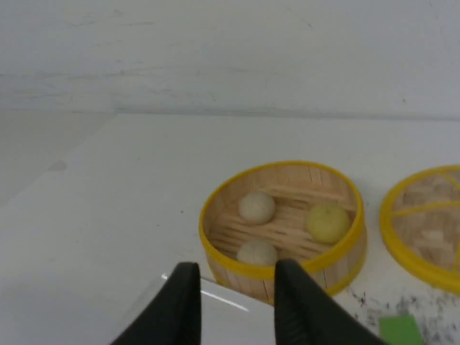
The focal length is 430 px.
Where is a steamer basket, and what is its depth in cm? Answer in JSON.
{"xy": [304, 183], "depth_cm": 65.8}
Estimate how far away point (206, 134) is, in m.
0.95
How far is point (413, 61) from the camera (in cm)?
72.3
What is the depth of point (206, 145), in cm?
90.7
